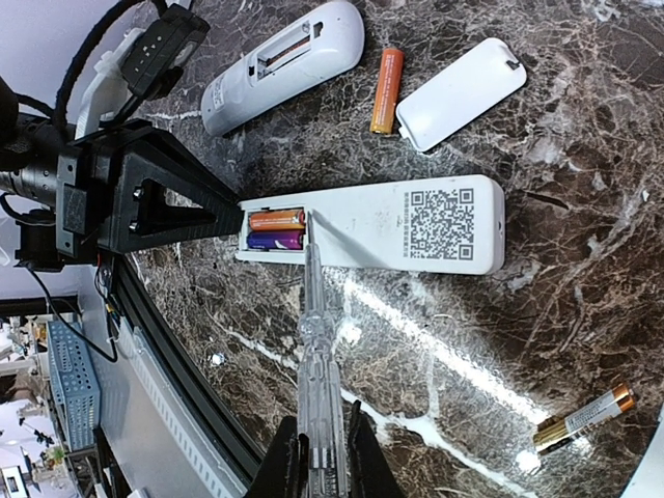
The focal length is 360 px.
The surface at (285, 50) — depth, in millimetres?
Maybe 189 mm.
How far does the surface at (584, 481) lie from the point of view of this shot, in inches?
It's 3.8 in away.
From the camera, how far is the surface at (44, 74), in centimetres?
It's roughly 44.6 cm from the lens.
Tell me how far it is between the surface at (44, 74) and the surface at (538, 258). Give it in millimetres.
The distance is about 737 mm.
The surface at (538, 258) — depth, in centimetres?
Close to 11.8 cm.
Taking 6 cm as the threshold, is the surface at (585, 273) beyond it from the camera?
Yes
